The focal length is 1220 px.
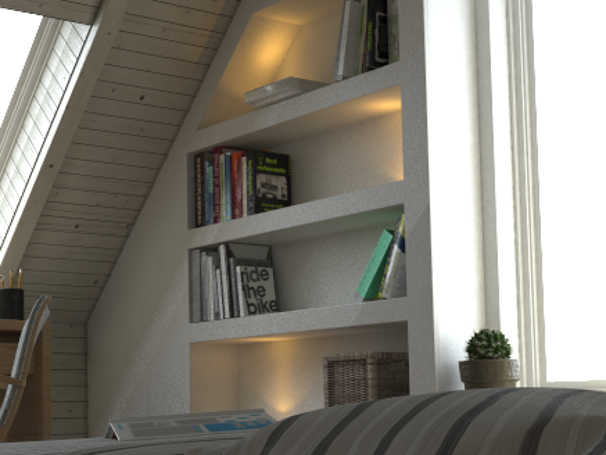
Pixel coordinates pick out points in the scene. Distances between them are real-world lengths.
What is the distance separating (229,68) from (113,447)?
303 cm

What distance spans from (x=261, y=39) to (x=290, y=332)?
3.30ft

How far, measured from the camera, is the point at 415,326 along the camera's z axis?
10.8 feet

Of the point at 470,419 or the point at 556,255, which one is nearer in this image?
the point at 470,419

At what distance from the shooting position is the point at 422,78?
133 inches

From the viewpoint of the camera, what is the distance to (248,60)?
161 inches

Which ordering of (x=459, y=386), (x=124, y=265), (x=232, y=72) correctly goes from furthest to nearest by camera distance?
(x=124, y=265)
(x=232, y=72)
(x=459, y=386)

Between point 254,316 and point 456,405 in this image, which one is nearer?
point 456,405

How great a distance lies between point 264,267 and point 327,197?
1.74 feet

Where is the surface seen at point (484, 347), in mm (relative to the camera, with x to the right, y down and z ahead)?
(466, 311, 3181)

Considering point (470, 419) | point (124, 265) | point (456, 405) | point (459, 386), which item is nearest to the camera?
point (470, 419)

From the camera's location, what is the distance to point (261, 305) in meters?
3.98

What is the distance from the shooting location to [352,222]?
3.69 metres

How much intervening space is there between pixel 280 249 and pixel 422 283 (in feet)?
2.92

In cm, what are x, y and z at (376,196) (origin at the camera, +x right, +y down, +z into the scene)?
(20, -9, 347)

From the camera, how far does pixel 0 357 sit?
3.85 metres

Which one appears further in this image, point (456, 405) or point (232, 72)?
point (232, 72)

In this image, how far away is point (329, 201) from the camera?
11.9 ft

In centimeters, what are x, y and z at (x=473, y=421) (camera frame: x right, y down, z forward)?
(10, 12, 76)

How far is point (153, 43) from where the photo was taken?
396 cm

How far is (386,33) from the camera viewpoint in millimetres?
3539

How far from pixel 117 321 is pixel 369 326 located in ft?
4.27

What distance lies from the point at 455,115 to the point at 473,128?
0.08 meters
